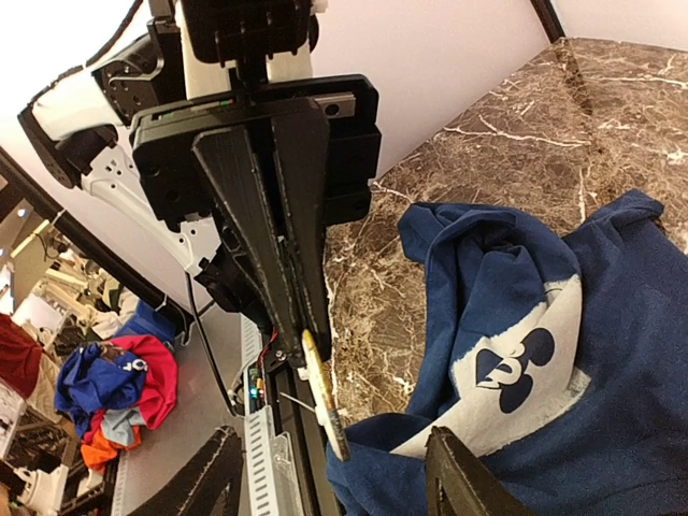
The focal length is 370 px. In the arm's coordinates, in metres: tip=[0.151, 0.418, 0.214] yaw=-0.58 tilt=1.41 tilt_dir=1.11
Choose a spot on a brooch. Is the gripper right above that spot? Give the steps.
Brooch: pixel (324, 396)
Going straight down, the gripper lands at: (335, 445)
Error right in the picture ~ 0.005 m (measured in the arm's xy plane; from this camera angle, the point appears left of the landing spot)
Error up in the picture ~ 0.008 m
Picture right, in the arm's axes = (cos(yaw), sin(yaw)) = (cos(-0.58), sin(-0.58)) = (0.836, -0.548)
Picture up, in the arm's axes = (-sin(yaw), cos(yaw)) = (0.548, 0.836)
Move = error right * picture right + error up * picture up = 0.005 * (0.836, -0.548) + 0.008 * (0.548, 0.836) = (0.009, 0.004) m
Target = tip + move = (0.151, 0.418) + (0.009, 0.004) = (0.160, 0.422) m
Length of the move = sqrt(0.009**2 + 0.004**2) = 0.010 m
Lined up (within 0.02 m)? 0.010 < 0.02, so yes
